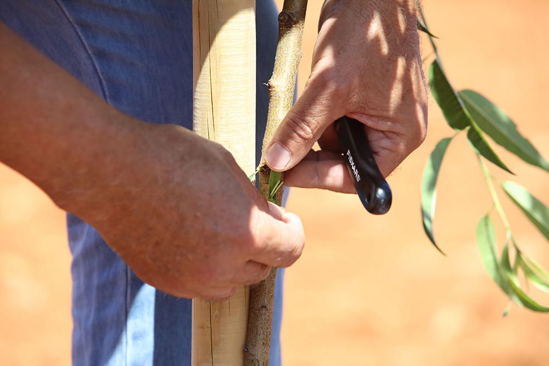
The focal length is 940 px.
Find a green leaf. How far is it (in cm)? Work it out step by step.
Location: (432, 187)
Edges: (433, 245), (438, 141)
Size in the image = √((438 − 433)² + (245 − 141)²) = 104 px
Real size ≈ 7.9 cm
Depth = focal length × real size ÷ size in the image = 940 × 7.9 ÷ 104 = 71.4 cm
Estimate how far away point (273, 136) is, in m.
0.655
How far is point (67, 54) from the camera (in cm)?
73.4
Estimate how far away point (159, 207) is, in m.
0.553
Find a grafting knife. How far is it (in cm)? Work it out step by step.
Location: (363, 166)
Edges: (343, 117), (382, 213)
Size in the image = √((382 − 343)² + (213 − 117)²) = 104 px
Real size ≈ 7.6 cm
Depth = focal length × real size ÷ size in the image = 940 × 7.6 ÷ 104 = 68.7 cm
